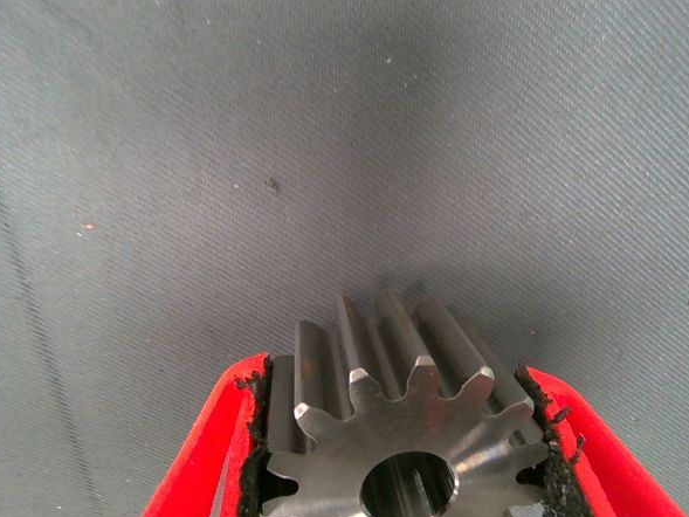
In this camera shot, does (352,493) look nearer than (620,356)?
Yes

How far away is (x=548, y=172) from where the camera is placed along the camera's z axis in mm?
103

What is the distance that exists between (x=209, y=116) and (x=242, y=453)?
6.4 cm

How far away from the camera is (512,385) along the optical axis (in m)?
0.074

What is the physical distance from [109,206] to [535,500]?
0.101 metres

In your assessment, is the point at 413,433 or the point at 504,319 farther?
the point at 504,319

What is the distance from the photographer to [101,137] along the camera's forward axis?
9.2 cm

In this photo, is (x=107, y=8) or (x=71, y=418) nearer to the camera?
(x=107, y=8)

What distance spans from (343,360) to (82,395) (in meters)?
0.078

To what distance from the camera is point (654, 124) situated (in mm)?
100

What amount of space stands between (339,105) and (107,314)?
0.072m

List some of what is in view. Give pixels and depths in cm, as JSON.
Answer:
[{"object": "larger gear", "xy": [407, 436], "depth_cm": 7.0}]

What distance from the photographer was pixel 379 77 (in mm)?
93

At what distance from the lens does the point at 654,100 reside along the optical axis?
9.8 centimetres

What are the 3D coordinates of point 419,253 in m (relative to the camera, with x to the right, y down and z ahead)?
(0.018, -0.001, 0.107)

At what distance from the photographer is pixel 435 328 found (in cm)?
8.8

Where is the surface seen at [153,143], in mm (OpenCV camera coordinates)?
(-39, -23, 93)

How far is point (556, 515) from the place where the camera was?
0.072 meters
